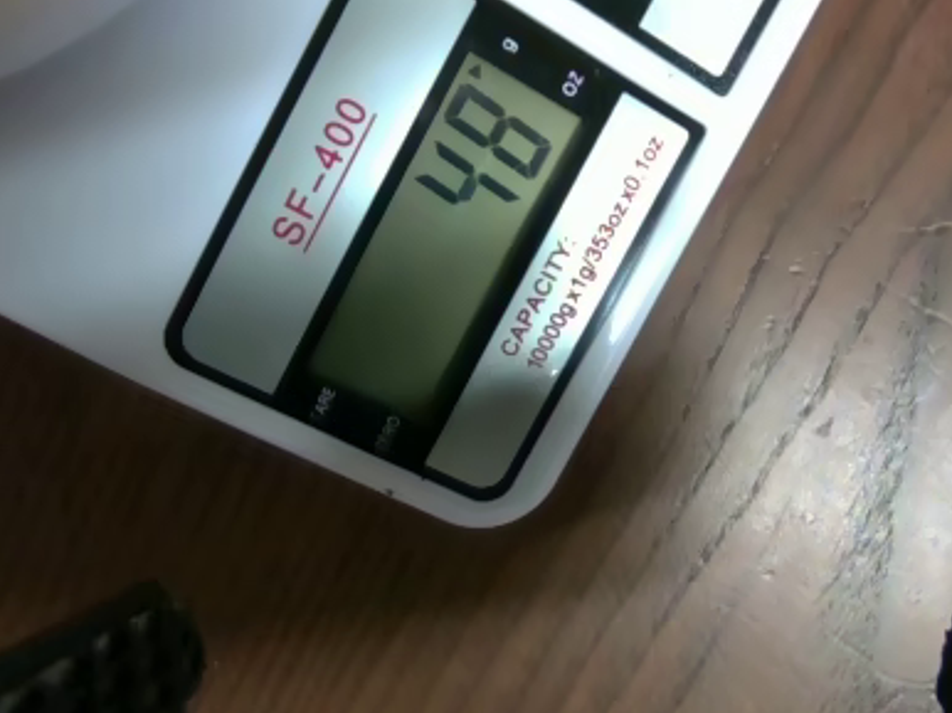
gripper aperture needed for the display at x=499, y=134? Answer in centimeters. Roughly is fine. 2 cm
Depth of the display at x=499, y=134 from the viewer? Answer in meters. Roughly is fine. 0.12 m
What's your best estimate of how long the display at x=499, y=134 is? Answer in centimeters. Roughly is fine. 5 cm
